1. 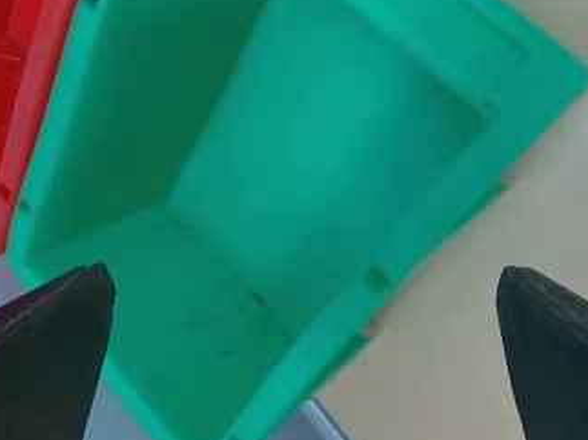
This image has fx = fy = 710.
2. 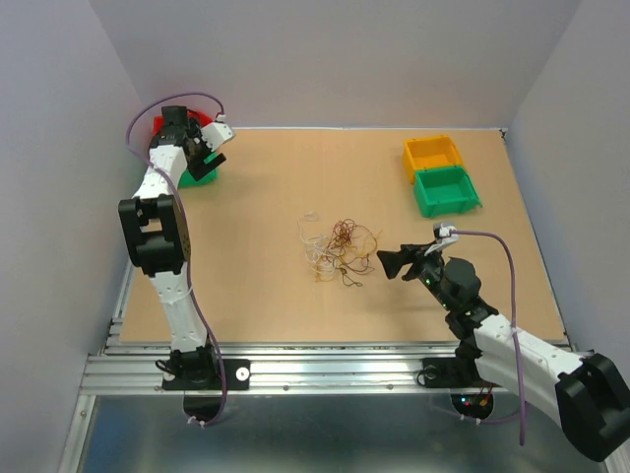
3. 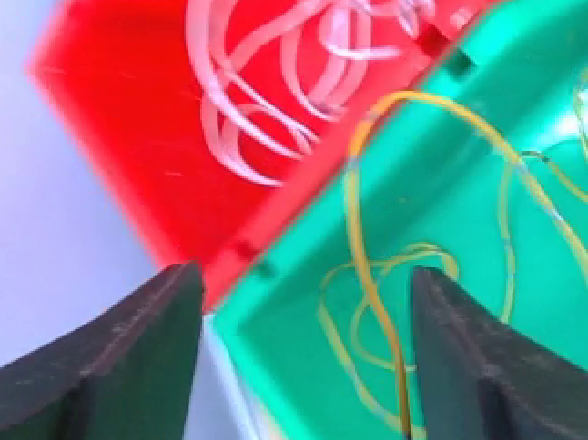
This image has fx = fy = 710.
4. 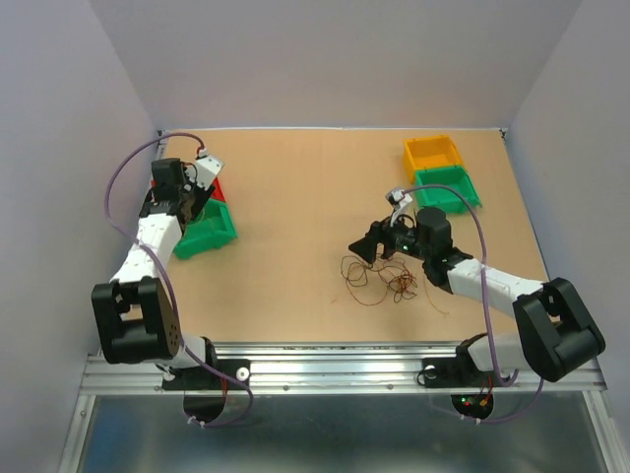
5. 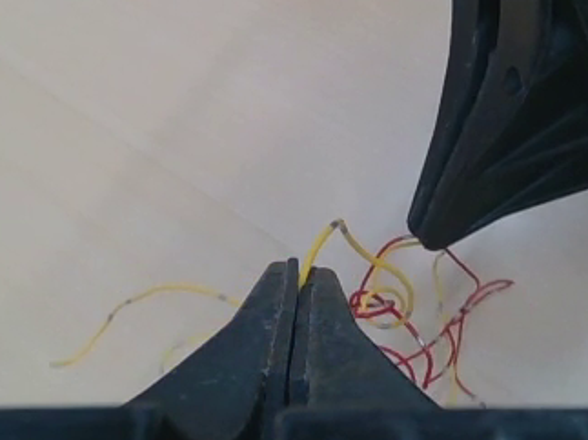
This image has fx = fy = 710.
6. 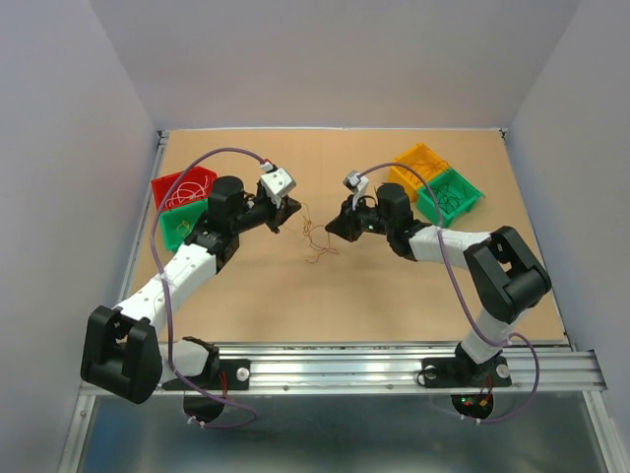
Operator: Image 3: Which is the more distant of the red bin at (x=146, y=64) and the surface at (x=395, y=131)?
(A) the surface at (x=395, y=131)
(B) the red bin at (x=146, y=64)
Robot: B
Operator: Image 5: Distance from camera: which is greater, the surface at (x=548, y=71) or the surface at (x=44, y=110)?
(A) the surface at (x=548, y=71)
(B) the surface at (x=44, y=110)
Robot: B
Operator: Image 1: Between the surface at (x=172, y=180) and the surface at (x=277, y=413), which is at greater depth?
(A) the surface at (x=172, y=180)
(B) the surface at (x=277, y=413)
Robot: A
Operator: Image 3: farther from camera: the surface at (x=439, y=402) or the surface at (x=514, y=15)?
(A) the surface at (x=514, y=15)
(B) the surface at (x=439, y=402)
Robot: A
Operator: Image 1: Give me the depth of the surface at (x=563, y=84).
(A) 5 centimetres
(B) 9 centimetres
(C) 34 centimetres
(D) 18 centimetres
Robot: D
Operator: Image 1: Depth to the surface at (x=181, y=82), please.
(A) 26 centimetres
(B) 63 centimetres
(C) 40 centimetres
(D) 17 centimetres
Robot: A
